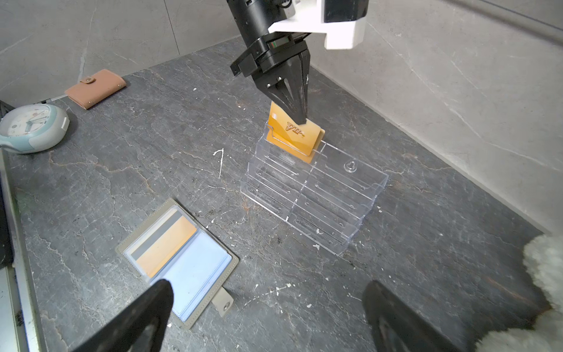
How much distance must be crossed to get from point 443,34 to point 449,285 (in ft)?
1.331

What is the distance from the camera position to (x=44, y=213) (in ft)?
0.992

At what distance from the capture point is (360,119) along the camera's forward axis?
49.6 cm

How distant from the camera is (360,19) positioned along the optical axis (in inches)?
6.81

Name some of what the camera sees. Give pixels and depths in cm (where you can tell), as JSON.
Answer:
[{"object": "gold credit card", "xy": [166, 244], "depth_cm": 29.4}, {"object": "clear acrylic stand", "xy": [319, 198]}]

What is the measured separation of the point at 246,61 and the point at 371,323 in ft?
0.764

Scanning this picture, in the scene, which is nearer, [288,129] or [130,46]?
[288,129]

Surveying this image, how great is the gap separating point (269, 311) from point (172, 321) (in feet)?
0.428

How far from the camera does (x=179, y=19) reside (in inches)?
22.43

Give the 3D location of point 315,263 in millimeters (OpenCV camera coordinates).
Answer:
(53, 130, 317)

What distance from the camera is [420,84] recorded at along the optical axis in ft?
1.438

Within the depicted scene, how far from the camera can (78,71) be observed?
1.598 feet

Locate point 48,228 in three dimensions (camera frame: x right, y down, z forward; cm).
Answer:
(-36.9, 7.8, 29.2)

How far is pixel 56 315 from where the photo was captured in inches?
9.54

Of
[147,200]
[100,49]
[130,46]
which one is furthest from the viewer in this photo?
[130,46]

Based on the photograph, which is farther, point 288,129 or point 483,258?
point 483,258

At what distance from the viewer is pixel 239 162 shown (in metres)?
0.396

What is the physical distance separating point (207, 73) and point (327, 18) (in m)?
0.452
